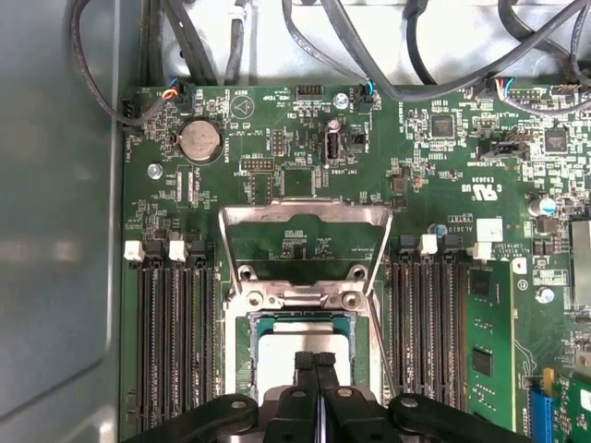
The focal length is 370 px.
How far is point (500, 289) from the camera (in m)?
0.153
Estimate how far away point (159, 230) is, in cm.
18.3
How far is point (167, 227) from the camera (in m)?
0.184
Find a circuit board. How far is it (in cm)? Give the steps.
Location: (481, 182)
Edges: (126, 261), (573, 264)
Size in pixels = √((573 - 126)² + (264 - 261)²) = 447 px
Physical size ≈ 22.1 cm
Depth = focal length · physical size / size in pixels = 370 · 22.1 / 447 = 18.3 cm
